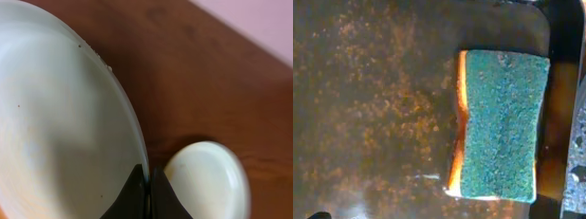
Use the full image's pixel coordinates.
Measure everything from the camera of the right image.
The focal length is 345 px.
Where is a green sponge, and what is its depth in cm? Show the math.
Pixel: (501, 124)
Edges: (490, 199), (505, 51)
Apparent size = √((505 − 490)² + (199 − 51)²) = 149 px
Actual size ≈ 8.8 cm
Distance = focal length × actual size / apparent size = 345 × 8.8 / 149 = 20.4 cm
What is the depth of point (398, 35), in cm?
22.2
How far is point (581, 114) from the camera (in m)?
0.23
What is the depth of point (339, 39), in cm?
21.9
